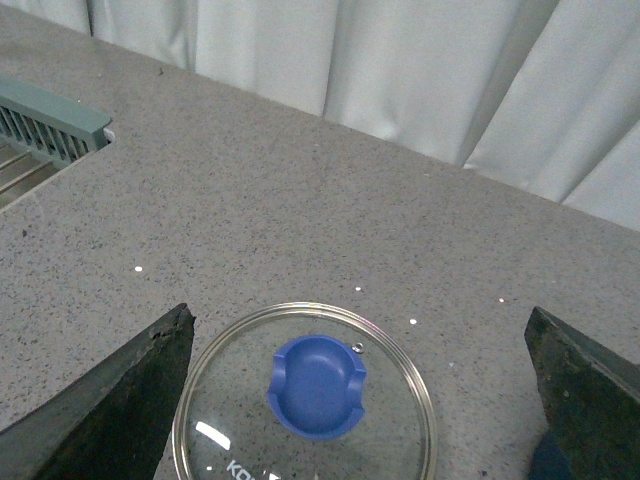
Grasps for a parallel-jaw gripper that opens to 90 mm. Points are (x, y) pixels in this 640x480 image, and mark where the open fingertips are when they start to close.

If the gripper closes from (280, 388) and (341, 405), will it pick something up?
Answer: No

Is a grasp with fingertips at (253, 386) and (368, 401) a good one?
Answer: Yes

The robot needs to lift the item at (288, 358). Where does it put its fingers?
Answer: [[249, 380], [371, 425]]

